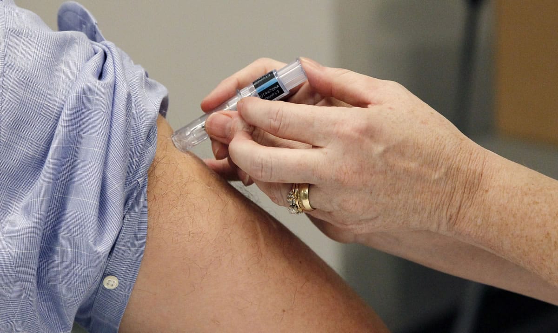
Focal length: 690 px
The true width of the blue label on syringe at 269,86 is 0.7 inches.
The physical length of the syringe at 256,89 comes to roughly 3.6 inches.
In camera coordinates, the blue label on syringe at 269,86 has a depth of 16.5 inches.
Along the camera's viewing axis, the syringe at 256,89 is 16.6 inches out.
